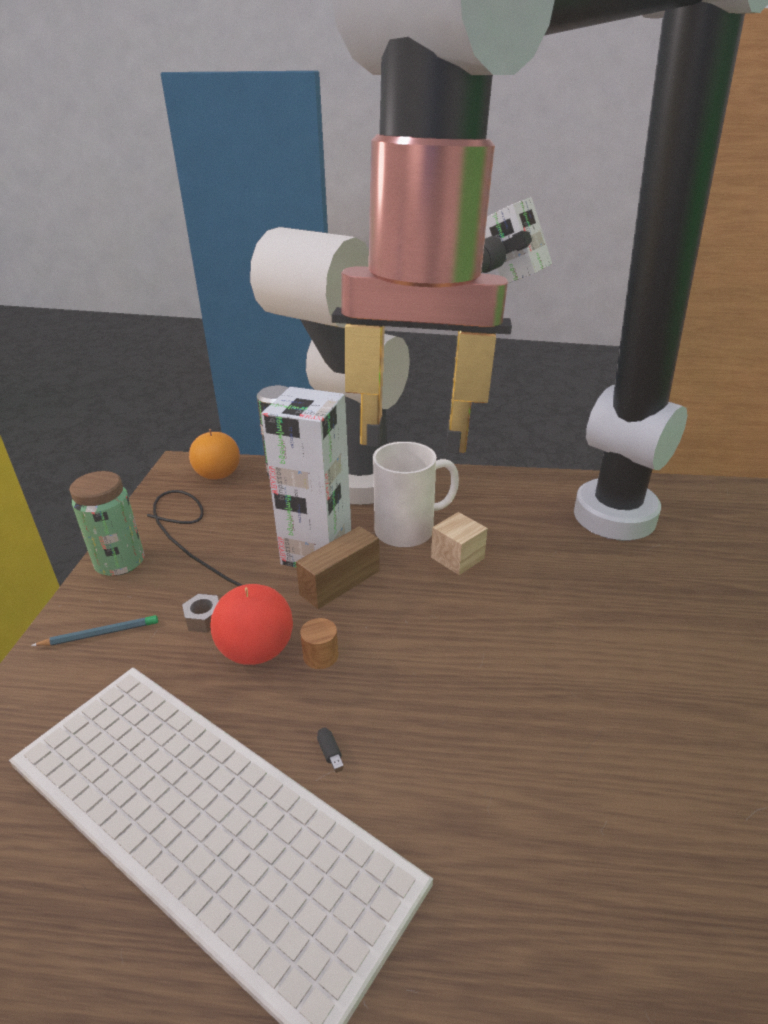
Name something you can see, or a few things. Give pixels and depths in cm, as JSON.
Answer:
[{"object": "box", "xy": [307, 470], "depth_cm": 70.9}, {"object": "block", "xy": [338, 567], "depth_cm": 73.1}]

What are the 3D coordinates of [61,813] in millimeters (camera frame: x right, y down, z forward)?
(-268, 251, 536)

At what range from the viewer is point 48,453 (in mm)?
2907

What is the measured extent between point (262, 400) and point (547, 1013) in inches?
28.73

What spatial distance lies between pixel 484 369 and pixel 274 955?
0.421 meters

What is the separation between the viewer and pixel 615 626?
0.712 m

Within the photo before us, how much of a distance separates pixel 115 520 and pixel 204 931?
44.9 centimetres

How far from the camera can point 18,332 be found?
4246 millimetres

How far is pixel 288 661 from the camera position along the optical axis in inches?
26.54

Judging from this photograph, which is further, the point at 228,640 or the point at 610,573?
the point at 610,573

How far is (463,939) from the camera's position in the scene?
0.459 m

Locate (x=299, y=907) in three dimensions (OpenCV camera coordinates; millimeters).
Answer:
(-61, 283, 461)

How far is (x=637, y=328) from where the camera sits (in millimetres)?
693

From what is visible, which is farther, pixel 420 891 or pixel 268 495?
pixel 268 495

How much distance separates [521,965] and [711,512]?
65.1 cm

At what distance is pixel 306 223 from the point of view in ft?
7.178

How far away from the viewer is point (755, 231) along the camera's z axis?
4.232ft

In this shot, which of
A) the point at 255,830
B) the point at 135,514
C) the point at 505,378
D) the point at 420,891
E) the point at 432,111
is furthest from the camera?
the point at 505,378
